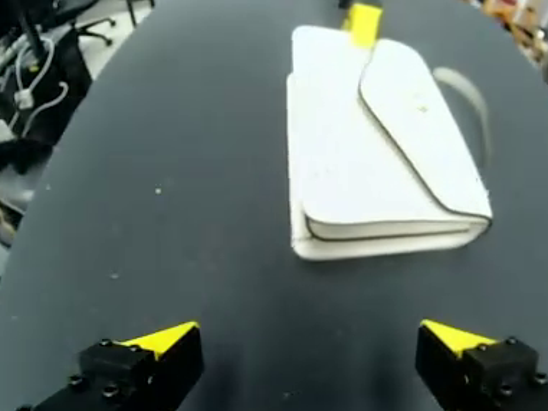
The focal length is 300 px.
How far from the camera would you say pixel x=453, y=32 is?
Its depth is about 40.0 centimetres.
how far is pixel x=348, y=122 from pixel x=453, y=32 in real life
42.3 centimetres or so.
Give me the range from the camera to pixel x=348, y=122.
Roughly 18.0 centimetres.
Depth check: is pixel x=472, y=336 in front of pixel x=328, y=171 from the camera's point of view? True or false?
True
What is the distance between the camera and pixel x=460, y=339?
About 8.2 centimetres from the camera.
